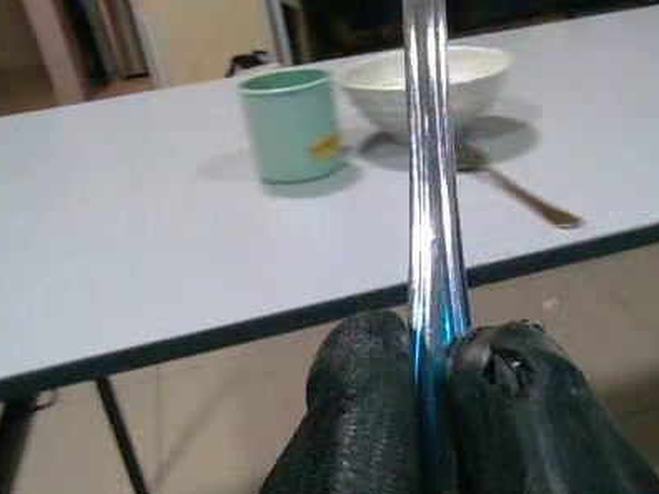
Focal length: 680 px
- How far would I have to move to get from the spot at pixel 298,152 to the spot at pixel 24,355 in a straight line, in cm?
- 24.7 centimeters
- i need the depth for the spot at pixel 649,19
Report lengths in cm.
- 92.2 centimeters
- Estimate the distance between the camera and the spot at pixel 568,215. Report lengths in cm.
- 43.2 centimeters
- Ranking the spot at pixel 20,122 and the spot at pixel 298,152 by distance from the camera, which comes out farther?
- the spot at pixel 20,122
- Now find how far the spot at pixel 20,122 is from the spot at pixel 470,135. Report lengths in cm.
- 58.8 centimeters
- Which is nearer to us in this shot, the spot at pixel 24,355 or the spot at pixel 470,135?
- the spot at pixel 24,355
- Let me know the depth of the spot at pixel 197,237. Report lengths in cm.
- 48.2 centimeters
- Say how far the spot at pixel 197,237 is from the spot at pixel 568,215. Report lengths in cm.
- 25.2 centimeters
